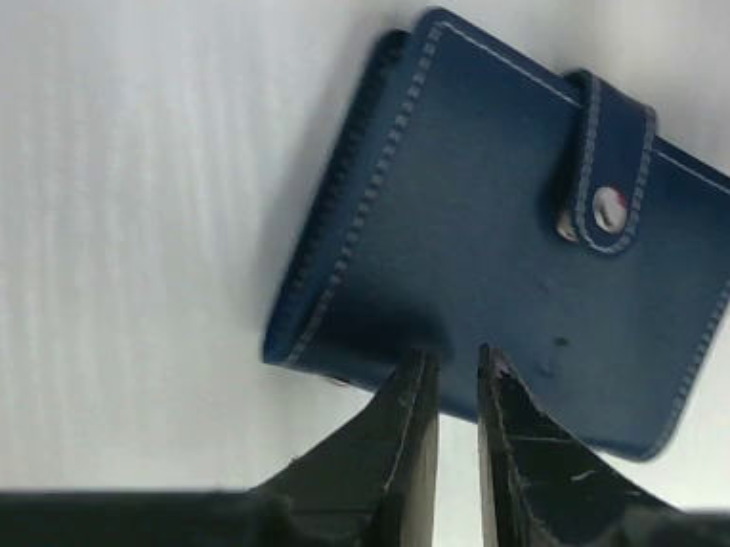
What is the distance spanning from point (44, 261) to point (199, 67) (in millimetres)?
45

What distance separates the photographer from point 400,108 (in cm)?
14.5

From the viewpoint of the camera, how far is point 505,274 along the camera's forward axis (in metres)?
0.160

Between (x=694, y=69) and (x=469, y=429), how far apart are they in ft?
0.353

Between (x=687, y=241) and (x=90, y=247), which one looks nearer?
(x=90, y=247)

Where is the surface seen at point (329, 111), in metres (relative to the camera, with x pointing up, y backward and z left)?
(0.033, -0.154, 0.007)

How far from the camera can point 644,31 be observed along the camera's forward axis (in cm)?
17.5

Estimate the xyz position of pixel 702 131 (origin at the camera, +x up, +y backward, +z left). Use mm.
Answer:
(37, -187, -89)

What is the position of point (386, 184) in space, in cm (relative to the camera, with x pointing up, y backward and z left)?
(1.7, -14.7, -0.5)

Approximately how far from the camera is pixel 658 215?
0.170 metres

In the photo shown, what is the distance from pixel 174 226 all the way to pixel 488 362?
6.6 cm

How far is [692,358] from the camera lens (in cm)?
18.3

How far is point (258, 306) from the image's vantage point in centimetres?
15.8

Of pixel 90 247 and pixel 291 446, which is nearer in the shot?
pixel 90 247

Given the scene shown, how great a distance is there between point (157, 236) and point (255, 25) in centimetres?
4.4

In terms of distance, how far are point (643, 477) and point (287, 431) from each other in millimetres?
107

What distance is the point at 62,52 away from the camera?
0.136 meters

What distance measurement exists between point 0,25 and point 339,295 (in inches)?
2.93

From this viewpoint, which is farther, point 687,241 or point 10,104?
point 687,241

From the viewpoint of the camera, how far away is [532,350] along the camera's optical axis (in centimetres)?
16.7

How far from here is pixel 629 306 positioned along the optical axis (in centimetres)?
17.3
